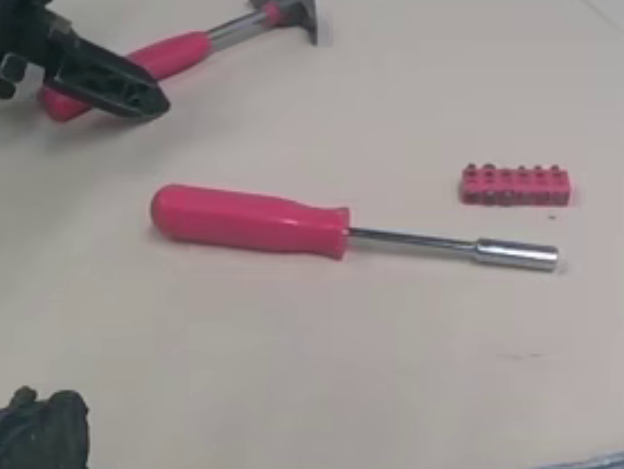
Input: Please report the distance between the lens and the surface at (86, 332).
A) 7.7 in
B) 23.1 in
C) 4.5 in
D) 13.4 in
Output: D
Input: Which is at a greater distance from the camera, the surface at (307, 291) or the surface at (447, 167)?
A) the surface at (447, 167)
B) the surface at (307, 291)
Output: A
Input: From the camera, how far is the surface at (75, 59)?
A) 8.2 in
B) 4.0 in
C) 16.9 in
D) 34.7 in
Output: C
Input: Does the surface at (555, 445) or the surface at (580, 192) sit farther from the camera?
A) the surface at (555, 445)
B) the surface at (580, 192)
Output: B
Input: What's the distance from my viewpoint to the surface at (458, 145)?
A) 3.4 in
B) 5.8 in
C) 16.8 in
D) 9.8 in
Output: C
Input: How far does the surface at (447, 167) sit from the surface at (86, 332)?
A) 6.9 in
B) 14.1 in
C) 28.6 in
D) 3.4 in
Output: A
